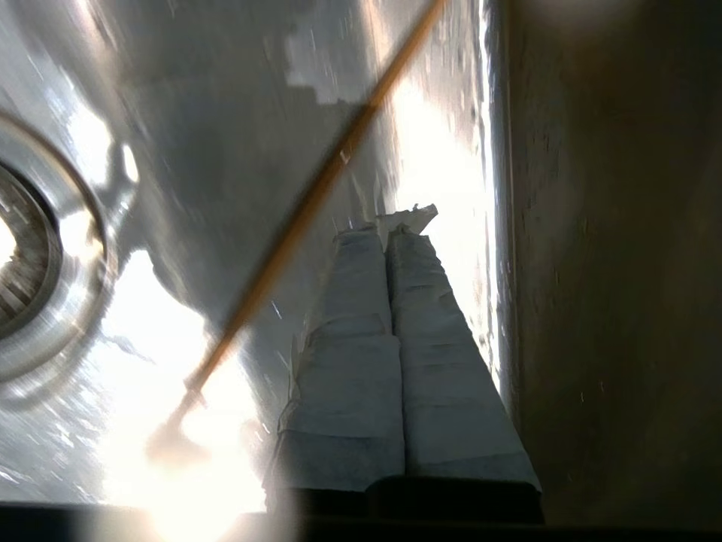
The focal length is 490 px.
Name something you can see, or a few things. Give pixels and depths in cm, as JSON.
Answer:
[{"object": "chopstick", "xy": [302, 218], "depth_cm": 22.2}]

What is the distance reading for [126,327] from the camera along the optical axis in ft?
0.688

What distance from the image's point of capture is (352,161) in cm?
22.2

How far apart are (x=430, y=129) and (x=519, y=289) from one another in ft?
0.305

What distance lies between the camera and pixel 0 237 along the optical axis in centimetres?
18.9

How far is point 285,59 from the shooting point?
8.03 inches

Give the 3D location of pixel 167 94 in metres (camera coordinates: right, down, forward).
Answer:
(-0.080, -0.073, 0.193)

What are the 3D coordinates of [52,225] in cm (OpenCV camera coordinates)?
(-13.0, -1.9, 19.3)

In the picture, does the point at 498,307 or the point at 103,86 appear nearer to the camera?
the point at 103,86

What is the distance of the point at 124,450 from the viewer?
0.219 metres

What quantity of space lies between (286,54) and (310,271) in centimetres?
9.7

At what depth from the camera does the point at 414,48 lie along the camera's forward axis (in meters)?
0.219

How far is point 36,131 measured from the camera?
0.599 feet

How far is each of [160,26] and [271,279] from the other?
0.377ft

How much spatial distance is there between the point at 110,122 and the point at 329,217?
0.101 m

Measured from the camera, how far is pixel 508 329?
10.28 inches
